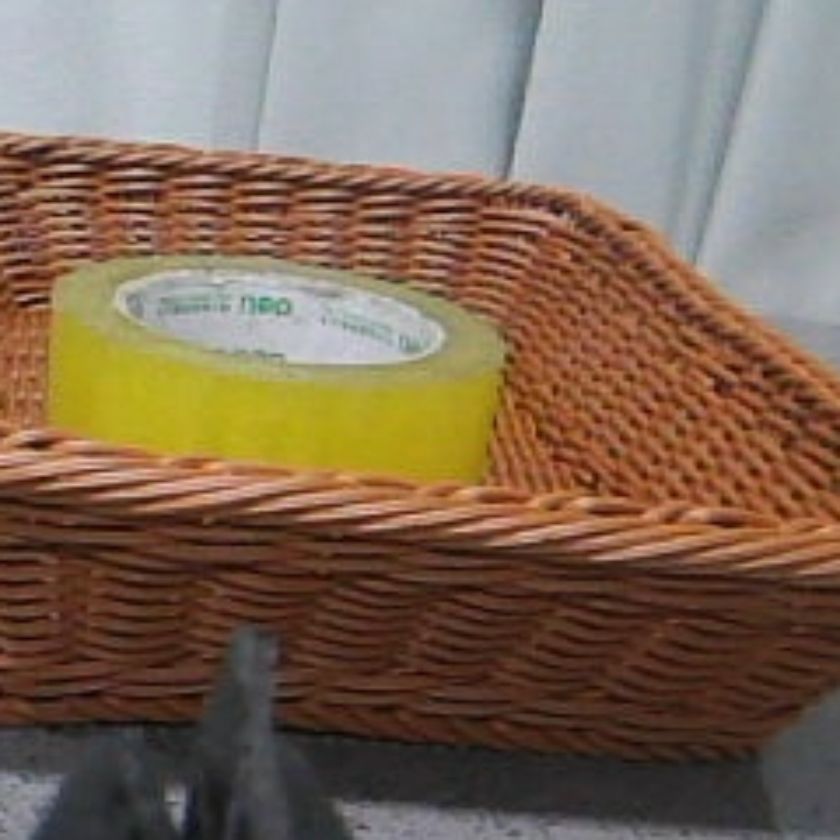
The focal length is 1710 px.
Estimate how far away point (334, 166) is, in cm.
61.3
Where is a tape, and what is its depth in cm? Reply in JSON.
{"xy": [330, 400], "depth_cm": 37.0}
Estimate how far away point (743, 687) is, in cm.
33.9
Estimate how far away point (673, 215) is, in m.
0.79
